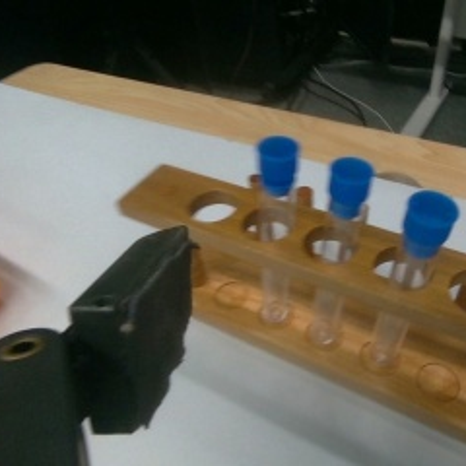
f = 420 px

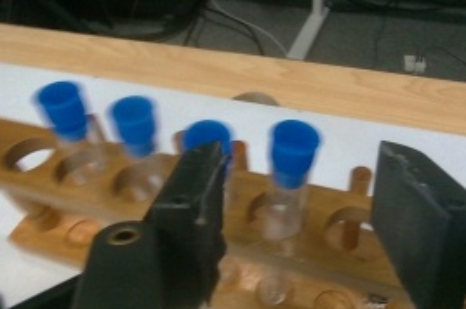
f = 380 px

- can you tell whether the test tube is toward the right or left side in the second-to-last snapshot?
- right
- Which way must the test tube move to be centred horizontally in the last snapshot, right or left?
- right
